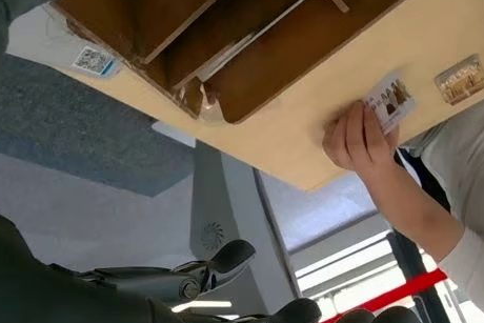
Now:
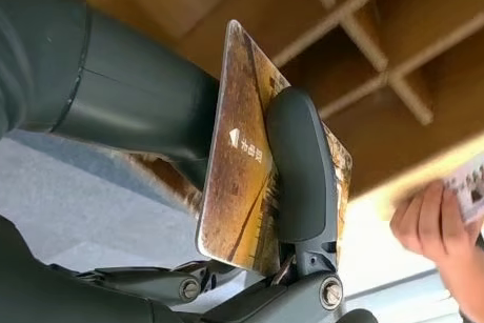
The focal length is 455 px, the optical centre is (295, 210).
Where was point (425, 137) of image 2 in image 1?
[346, 22]
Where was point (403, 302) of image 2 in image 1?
[341, 251]
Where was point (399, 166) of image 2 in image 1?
[328, 45]
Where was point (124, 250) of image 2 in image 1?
[58, 237]
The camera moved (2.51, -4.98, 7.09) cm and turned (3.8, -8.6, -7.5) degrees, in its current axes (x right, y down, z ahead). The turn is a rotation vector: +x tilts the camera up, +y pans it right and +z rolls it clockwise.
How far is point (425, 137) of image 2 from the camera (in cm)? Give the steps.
Same point in image 1: (346, 22)
Lens distortion: small
Without the rotation = (346, 22) rotated by (-3.8, 8.6, 7.5) degrees = (437, 64)
Parallax in y = 64 - 137 = -73 px
Pixels from centre = 64 - 210 = -146 px
Depth = (focal length * move down - pixels from centre * move ahead) / parallax = (455 * (-4.98) - (-146) * 7.09) / (-73) = (-2265.9 - (-1035.14)) / (-73) = -1230.76 / (-73) = 16.9 cm
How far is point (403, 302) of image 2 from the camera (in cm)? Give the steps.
Same point in image 1: (341, 251)
Lens distortion: small
Without the rotation = (341, 251) rotated by (-3.8, 8.6, 7.5) degrees = (404, 294)
Parallax in y = 294 - 302 = -8 px, too small to triangulate
Depth ≈ 359.2 cm
